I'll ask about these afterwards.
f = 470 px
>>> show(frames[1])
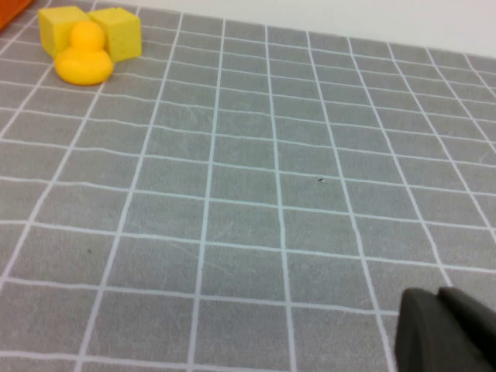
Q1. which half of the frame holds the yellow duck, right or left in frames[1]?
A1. left

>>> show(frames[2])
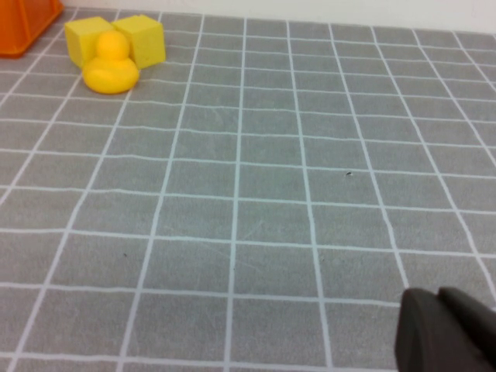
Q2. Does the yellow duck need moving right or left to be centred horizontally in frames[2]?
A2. right

